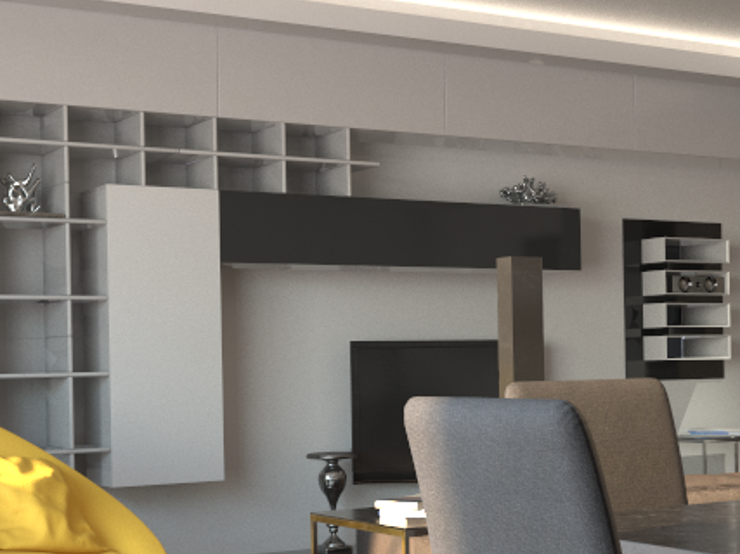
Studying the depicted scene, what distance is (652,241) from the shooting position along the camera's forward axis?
27.3 ft

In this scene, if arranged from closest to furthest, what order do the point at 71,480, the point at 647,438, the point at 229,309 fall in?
1. the point at 647,438
2. the point at 71,480
3. the point at 229,309

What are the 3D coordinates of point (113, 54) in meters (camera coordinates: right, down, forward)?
(-1.06, -0.93, 6.78)

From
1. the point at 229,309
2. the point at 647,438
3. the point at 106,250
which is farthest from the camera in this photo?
the point at 229,309

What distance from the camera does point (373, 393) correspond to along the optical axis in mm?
7498

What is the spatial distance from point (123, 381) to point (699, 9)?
320cm

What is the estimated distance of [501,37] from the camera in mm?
7392

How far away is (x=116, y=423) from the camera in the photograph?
263 inches

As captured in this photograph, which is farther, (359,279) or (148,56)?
(359,279)

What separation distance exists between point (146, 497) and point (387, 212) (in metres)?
1.71

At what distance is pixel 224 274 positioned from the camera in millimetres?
7345

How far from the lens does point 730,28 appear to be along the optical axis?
25.3ft

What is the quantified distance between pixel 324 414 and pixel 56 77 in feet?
6.62

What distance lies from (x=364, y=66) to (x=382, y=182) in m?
0.68

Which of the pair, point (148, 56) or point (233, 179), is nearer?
point (148, 56)

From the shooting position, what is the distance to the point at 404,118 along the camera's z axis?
290 inches

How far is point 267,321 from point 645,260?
224cm

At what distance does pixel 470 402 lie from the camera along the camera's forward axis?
171cm

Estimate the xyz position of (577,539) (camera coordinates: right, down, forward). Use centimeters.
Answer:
(21, 27, 155)

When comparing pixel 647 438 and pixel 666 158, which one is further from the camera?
pixel 666 158

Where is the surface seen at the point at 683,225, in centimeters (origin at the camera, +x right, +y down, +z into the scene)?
(178, -30, 855)

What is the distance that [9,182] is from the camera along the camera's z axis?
6.63 m

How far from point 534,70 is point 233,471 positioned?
8.13 feet
